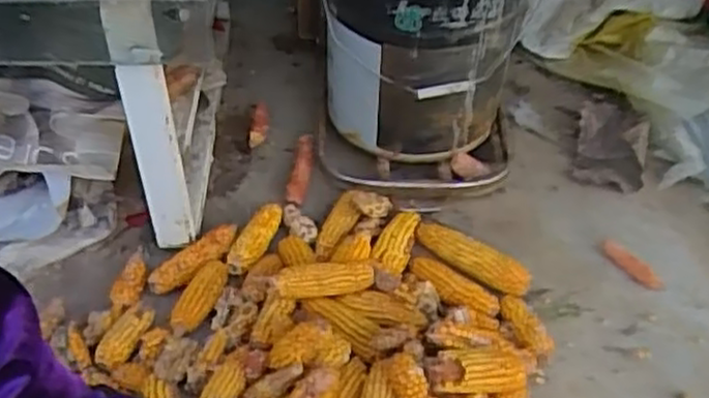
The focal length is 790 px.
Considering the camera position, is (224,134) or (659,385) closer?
(659,385)

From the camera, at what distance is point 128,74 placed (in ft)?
2.95

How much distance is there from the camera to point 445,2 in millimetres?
1031

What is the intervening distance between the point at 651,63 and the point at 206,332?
2.887 feet

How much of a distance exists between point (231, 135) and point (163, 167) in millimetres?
346

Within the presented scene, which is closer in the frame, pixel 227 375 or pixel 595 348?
pixel 227 375

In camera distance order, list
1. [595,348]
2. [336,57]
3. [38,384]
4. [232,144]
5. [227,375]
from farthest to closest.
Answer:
[232,144], [336,57], [595,348], [227,375], [38,384]

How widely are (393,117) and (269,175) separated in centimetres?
23.6

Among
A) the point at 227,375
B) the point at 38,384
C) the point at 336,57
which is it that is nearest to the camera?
the point at 38,384

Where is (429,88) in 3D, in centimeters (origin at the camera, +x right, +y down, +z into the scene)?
(10.2, -15.6, 110.8)

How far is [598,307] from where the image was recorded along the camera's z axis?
3.634 ft

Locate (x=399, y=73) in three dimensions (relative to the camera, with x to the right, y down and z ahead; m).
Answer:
(0.061, -0.180, 1.128)

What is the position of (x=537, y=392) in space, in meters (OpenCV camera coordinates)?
(0.224, 0.239, 1.007)

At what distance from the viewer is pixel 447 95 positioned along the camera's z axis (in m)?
1.15

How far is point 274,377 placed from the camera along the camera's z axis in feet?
3.10

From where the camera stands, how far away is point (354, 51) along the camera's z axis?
116.1 cm

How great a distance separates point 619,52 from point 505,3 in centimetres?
48.1

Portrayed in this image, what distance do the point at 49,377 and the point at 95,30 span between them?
609 millimetres

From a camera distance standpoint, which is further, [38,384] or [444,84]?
[444,84]

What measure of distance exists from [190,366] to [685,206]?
801mm

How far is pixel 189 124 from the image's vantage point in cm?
113.8

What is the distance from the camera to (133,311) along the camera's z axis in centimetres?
101.3

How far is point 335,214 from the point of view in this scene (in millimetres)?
1163
